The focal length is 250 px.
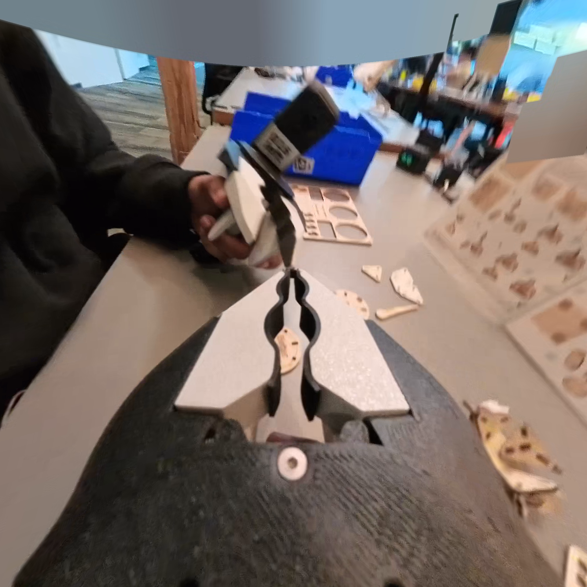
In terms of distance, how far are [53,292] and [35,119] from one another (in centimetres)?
16.7

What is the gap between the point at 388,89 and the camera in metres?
3.671

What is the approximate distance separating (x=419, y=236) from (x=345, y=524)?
461 mm

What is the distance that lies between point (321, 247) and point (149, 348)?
24.8 centimetres

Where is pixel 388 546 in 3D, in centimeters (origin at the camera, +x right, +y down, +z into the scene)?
(1.5, 4.1, 4.0)

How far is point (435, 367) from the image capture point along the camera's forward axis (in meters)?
0.245

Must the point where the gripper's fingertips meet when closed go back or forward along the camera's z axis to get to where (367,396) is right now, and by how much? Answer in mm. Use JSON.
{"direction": "back", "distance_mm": 86}

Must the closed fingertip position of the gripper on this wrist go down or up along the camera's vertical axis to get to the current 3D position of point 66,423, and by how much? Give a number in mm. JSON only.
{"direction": "down", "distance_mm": 103}

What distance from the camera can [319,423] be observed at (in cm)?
19.2

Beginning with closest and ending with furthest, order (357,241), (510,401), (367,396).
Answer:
(367,396) → (510,401) → (357,241)

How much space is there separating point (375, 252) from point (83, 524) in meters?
0.382

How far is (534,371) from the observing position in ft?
0.852

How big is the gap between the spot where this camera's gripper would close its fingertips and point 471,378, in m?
0.219

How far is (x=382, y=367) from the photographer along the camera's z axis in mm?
75

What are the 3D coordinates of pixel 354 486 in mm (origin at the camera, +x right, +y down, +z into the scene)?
(12, 37, 47)

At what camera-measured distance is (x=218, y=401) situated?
0.065 m

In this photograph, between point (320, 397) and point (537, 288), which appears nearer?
point (320, 397)

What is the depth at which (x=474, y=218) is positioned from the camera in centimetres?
34.2

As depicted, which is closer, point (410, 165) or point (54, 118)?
point (54, 118)

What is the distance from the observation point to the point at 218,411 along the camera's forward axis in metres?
0.063

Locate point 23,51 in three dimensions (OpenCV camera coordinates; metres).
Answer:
(-0.226, -0.203, 0.206)

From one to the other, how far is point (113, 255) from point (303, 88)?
292mm

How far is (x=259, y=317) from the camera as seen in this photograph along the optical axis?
0.095 meters

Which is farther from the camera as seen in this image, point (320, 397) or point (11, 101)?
point (11, 101)

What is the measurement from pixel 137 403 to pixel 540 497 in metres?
0.241

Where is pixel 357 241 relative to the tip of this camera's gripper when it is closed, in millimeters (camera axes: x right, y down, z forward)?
(98, -65, 226)

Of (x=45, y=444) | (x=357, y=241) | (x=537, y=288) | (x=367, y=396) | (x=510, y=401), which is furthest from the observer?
(x=357, y=241)
